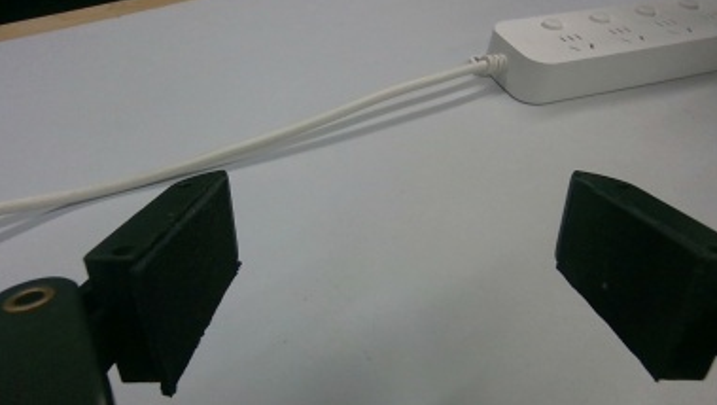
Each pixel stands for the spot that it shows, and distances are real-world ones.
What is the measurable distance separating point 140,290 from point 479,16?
411mm

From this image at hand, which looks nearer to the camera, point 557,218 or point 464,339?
point 464,339

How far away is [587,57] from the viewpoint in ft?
0.883

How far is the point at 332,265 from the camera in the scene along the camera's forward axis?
0.195 m

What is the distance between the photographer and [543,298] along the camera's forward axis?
0.180m

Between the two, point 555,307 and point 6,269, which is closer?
point 555,307

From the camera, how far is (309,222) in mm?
215

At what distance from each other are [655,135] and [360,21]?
263mm

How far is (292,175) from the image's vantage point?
241 millimetres

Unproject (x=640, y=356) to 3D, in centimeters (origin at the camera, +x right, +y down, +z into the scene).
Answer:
(5.6, 3.1, 7.9)

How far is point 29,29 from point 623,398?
536 millimetres

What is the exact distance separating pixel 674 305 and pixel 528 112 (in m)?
0.232

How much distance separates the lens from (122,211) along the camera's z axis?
0.224 meters

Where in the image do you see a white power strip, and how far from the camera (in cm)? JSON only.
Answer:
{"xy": [629, 42], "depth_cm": 28.2}

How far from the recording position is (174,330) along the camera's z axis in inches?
3.04

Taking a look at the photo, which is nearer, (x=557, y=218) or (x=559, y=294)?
(x=559, y=294)

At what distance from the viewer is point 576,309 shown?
0.575 feet

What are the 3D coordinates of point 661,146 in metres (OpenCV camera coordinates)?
(0.190, -0.035, 0.252)
